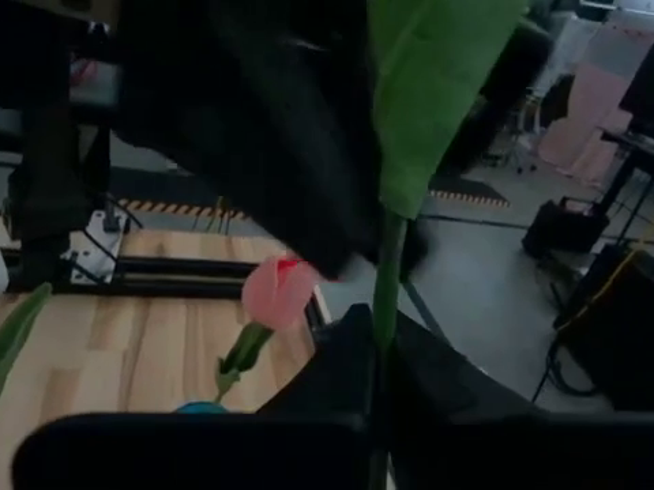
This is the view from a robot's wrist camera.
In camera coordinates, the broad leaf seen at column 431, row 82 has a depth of 7.7 cm.
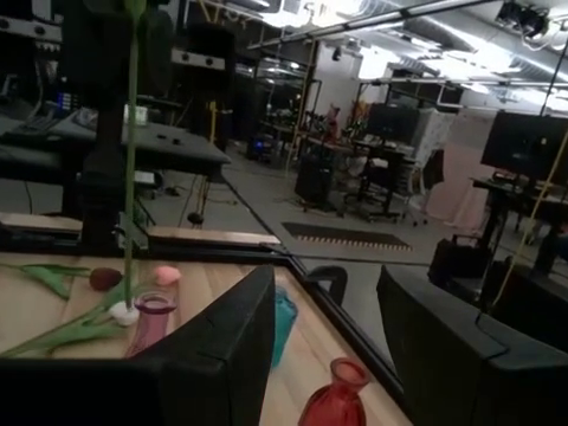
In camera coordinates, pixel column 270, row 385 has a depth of 45.0 cm.
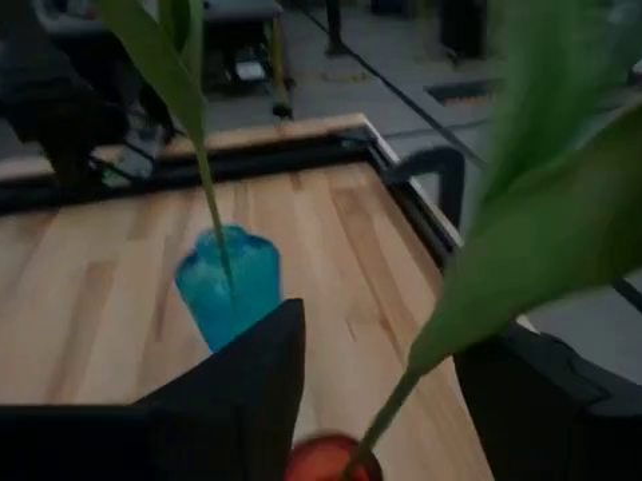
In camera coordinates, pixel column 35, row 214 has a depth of 51.6 cm.
